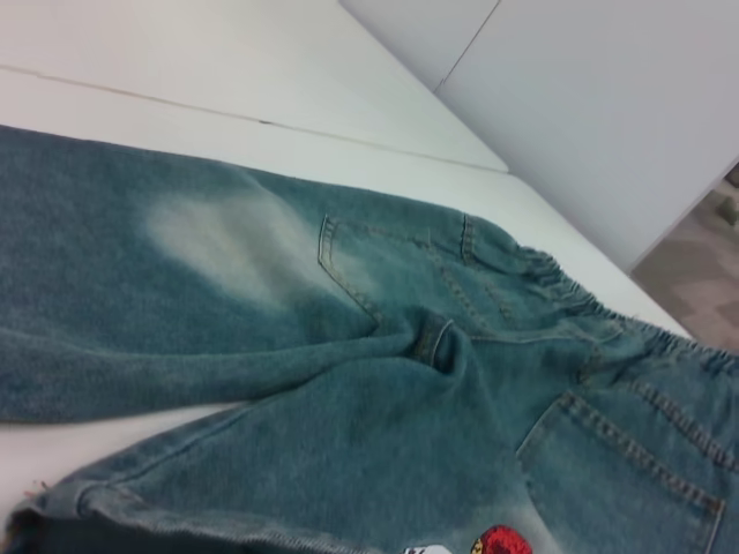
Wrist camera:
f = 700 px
> When you look at this picture and think about how far things are from the camera, which would you say is nearer, the point at column 544, row 52 or the point at column 477, row 373?
point at column 477, row 373
> how about the point at column 543, row 272, is it farther than 10in from the camera
Yes
> Looking at this photo, what's the depth of the point at column 86, row 441 in inches?
9.8
> Tell me the distance between the point at column 477, row 373 and the point at column 117, row 444. In inches, please.
8.4
> Would you say the point at column 490, row 268 sits under 41in away from the camera?
Yes
